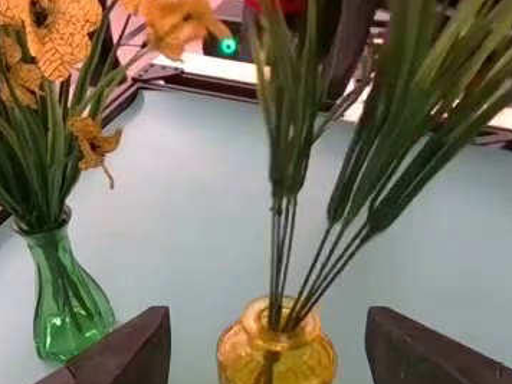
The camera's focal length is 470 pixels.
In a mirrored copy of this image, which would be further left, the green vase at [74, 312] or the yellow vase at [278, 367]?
the yellow vase
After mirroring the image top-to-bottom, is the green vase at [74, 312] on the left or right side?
left
